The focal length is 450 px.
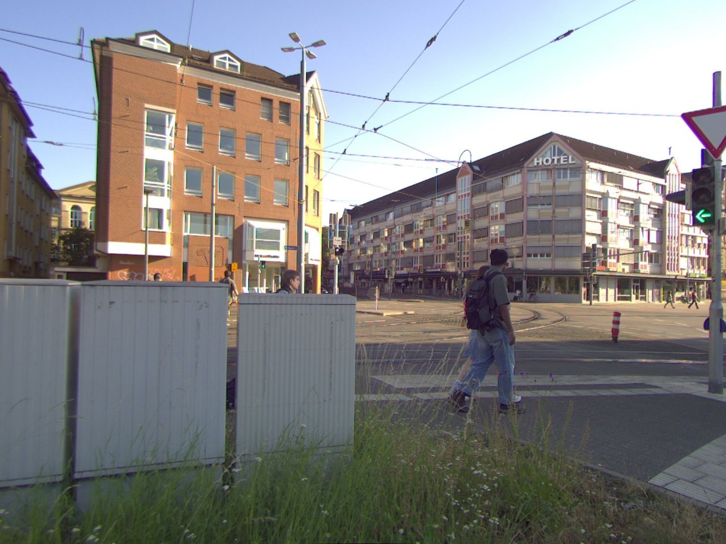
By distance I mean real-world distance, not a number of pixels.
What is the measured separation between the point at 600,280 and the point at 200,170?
4789 cm

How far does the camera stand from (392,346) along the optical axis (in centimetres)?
1005

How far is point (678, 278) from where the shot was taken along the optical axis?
6852cm

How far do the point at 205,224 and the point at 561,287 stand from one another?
47.6m

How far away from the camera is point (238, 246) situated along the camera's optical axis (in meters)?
34.9

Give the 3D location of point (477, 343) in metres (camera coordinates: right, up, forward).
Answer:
(1.29, -0.78, 5.03)

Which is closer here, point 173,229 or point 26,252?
point 173,229

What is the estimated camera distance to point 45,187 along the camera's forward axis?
54.6 m

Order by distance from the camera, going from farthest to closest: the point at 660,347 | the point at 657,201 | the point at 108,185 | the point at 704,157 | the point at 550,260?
the point at 657,201, the point at 550,260, the point at 108,185, the point at 660,347, the point at 704,157

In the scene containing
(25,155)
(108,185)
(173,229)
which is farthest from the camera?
(25,155)

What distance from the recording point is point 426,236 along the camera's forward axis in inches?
2977

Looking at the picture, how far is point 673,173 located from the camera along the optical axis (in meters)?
62.9

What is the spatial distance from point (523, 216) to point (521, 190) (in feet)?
10.1

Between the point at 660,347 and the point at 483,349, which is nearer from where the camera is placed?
the point at 483,349

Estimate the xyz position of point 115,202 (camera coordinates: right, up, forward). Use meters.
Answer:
(-16.49, 4.47, 29.98)

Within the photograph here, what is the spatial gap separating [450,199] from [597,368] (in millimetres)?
63406

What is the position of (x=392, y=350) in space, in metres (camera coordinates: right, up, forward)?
(0.62, -1.58, 9.40)

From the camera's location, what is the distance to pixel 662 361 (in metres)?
8.63

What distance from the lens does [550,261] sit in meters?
54.1

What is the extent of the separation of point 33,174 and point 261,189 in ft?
97.5

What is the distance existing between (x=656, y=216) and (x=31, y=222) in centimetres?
7732

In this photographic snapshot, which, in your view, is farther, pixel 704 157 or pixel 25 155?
pixel 25 155

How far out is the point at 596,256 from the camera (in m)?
55.2
